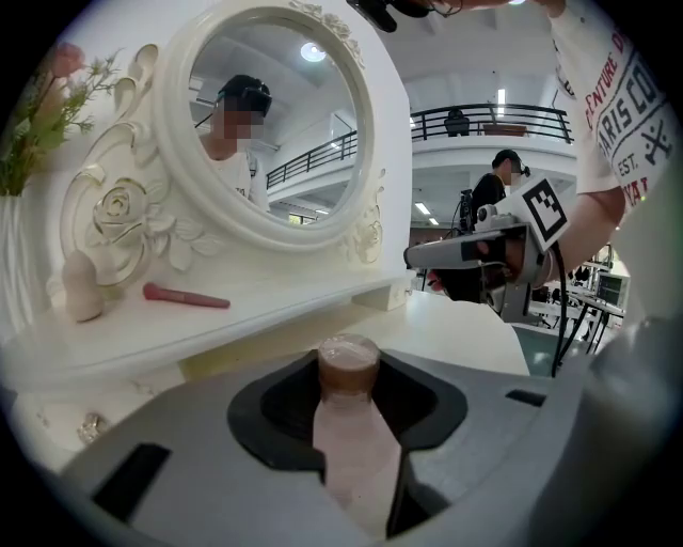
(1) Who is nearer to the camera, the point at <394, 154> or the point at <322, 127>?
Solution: point at <394, 154>
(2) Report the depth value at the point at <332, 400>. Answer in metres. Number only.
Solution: 0.078
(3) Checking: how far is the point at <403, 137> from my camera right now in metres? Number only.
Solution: 0.688
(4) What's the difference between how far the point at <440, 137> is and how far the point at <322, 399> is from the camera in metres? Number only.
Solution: 2.174
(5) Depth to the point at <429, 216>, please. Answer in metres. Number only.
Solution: 4.231
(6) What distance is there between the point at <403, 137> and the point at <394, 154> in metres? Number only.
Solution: 0.285
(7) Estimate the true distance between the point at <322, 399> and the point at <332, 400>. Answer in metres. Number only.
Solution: 0.007
